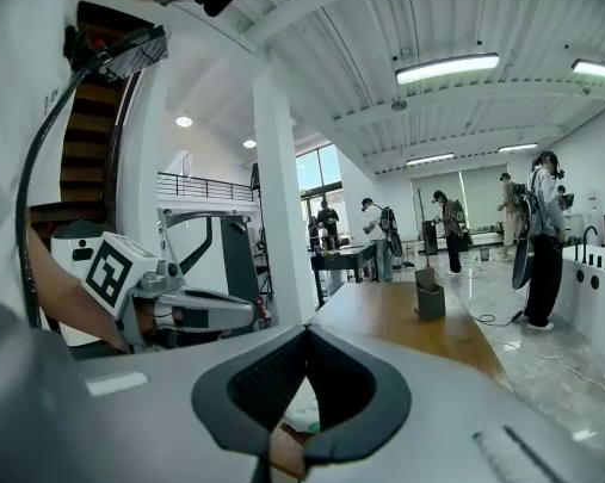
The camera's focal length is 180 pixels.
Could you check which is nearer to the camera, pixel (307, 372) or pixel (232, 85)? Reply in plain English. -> Closer: pixel (307, 372)
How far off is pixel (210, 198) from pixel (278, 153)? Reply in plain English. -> Around 662 centimetres.
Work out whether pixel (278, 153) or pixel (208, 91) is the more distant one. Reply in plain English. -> My answer is pixel (208, 91).
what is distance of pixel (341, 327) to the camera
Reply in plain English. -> Roughly 60 centimetres from the viewpoint.
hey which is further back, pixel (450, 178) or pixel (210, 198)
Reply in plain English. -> It would be pixel (210, 198).
